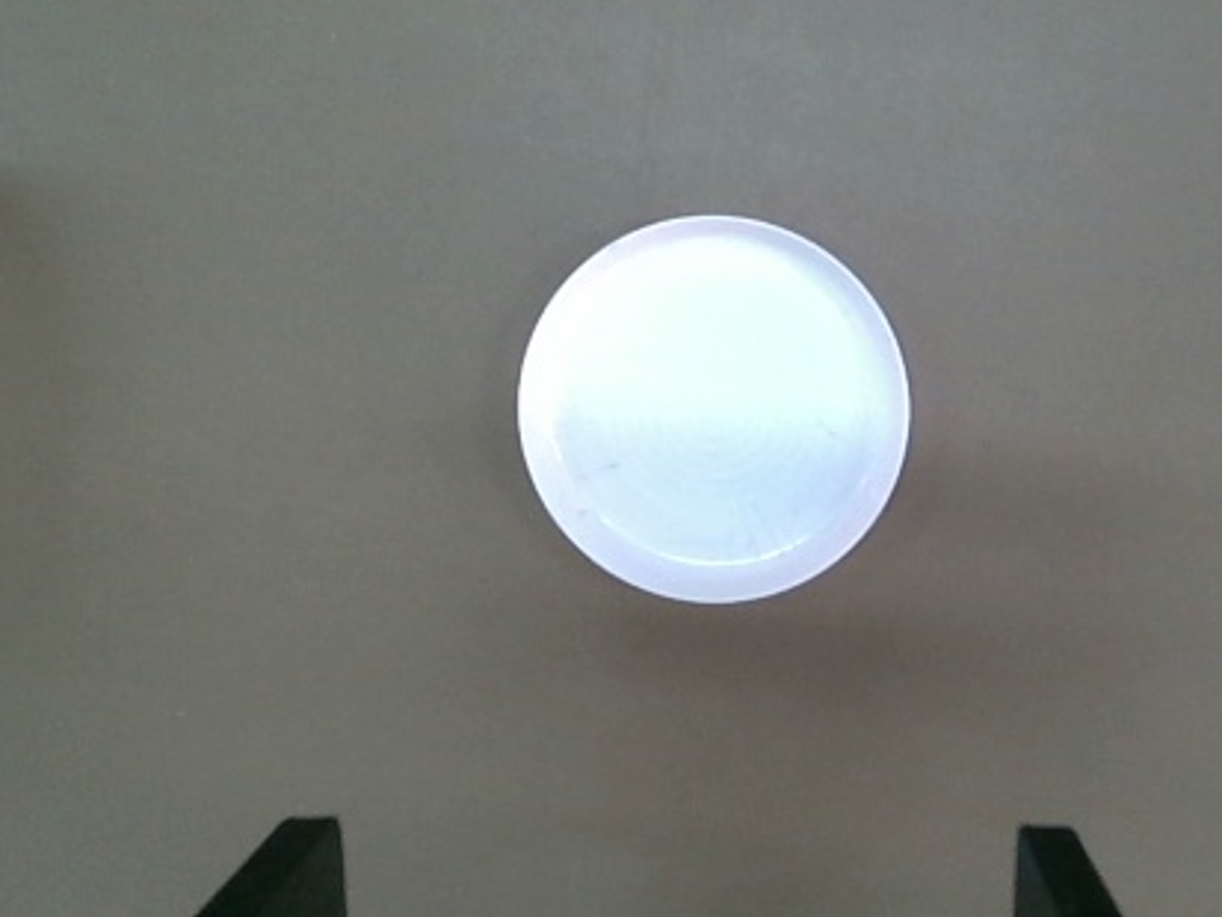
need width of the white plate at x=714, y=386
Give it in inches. 7.2in wide.
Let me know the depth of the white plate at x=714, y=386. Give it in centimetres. That's 54.7cm.
